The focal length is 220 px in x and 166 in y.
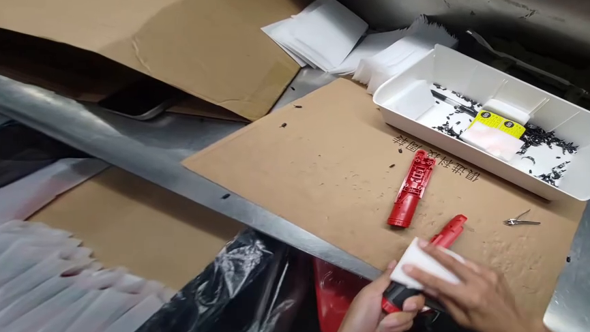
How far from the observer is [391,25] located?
1.779 feet

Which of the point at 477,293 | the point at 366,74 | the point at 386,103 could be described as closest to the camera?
the point at 477,293

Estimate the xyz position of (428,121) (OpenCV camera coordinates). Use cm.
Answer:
(20.6, -11.0, 35.7)

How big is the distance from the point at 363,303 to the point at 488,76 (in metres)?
0.457

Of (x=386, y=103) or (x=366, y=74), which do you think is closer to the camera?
(x=386, y=103)

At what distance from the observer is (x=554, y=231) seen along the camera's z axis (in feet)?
0.652

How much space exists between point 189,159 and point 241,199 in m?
0.105

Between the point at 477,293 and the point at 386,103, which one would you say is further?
the point at 386,103

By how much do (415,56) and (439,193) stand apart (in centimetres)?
30.3

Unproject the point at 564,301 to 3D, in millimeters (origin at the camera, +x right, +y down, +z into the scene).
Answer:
(312, 248, 161)

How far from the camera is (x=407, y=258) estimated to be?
227 mm

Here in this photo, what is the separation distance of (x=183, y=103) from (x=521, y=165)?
0.566 m

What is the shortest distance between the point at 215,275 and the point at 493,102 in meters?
0.566

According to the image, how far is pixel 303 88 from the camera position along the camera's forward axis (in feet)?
1.885

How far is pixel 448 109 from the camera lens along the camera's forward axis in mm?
357

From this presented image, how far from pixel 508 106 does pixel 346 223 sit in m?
0.381

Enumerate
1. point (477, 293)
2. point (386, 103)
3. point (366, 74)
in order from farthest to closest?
point (366, 74) > point (386, 103) > point (477, 293)

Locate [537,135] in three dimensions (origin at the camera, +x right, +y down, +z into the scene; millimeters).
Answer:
(398, -83, 264)

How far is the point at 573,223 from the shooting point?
18.8 centimetres

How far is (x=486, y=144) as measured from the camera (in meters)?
0.274

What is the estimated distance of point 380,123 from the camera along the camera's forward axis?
0.393 m

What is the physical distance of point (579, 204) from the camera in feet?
0.638
